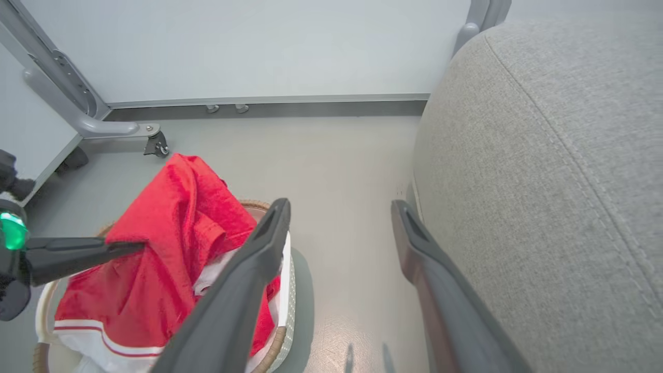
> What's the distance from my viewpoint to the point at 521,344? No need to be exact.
6 inches.
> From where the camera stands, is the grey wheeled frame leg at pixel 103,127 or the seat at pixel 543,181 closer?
The seat.
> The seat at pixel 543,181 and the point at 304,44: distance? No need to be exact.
21 inches.
